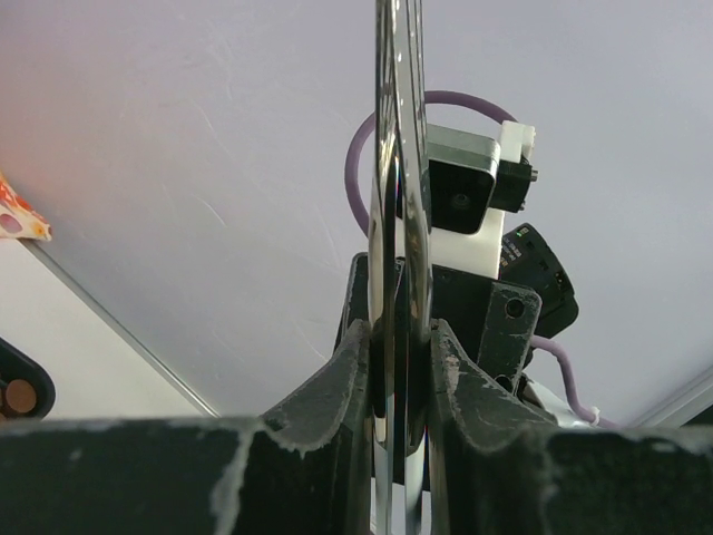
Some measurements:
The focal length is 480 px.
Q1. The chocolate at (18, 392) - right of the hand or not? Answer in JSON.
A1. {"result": false}

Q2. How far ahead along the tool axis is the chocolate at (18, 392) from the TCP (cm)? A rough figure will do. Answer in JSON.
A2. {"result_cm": 10}

